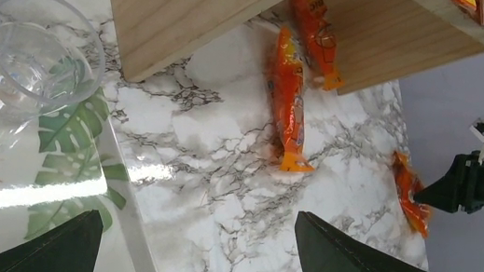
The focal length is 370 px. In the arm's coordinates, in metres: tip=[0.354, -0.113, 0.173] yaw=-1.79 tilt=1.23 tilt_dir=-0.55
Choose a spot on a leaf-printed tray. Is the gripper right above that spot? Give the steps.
Leaf-printed tray: pixel (52, 197)
Spot straight below the gripper: (59, 237)
Offset right in the picture ≈ -0.008 m
Offset up in the picture ≈ 0.027 m
Picture right, in the arm's axes = (cos(yaw), sin(yaw)) = (cos(-1.79), sin(-1.79)) = (-0.217, -0.976)
Picture up, in the arm's axes = (-sin(yaw), cos(yaw)) = (0.976, -0.217)
Move = offset right × picture right + offset up × picture up = -0.008 × (-0.217, -0.976) + 0.027 × (0.976, -0.217) = (0.028, 0.002) m
Goal = tip + move = (0.354, -0.113) + (0.028, 0.002) = (0.382, -0.111) m
Distance to move = √(0.028² + 0.002²) = 0.028 m
Lined up (within 0.02 m)? 0.028 ≥ 0.02, so no
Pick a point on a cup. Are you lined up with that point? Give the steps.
Cup: pixel (37, 49)
Spot straight below the gripper: (59, 237)
Offset right in the picture ≈ -0.035 m
Offset up in the picture ≈ 0.123 m
Picture right, in the arm's axes = (cos(yaw), sin(yaw)) = (cos(-1.79), sin(-1.79)) = (-0.217, -0.976)
Picture up, in the arm's axes = (-sin(yaw), cos(yaw)) = (0.976, -0.217)
Move = offset right × picture right + offset up × picture up = -0.035 × (-0.217, -0.976) + 0.123 × (0.976, -0.217) = (0.128, 0.007) m
Goal = tip + move = (0.354, -0.113) + (0.128, 0.007) = (0.482, -0.106) m
Distance to move = √(0.128² + 0.007²) = 0.128 m
Lined up (within 0.02 m)? 0.128 ≥ 0.02, so no
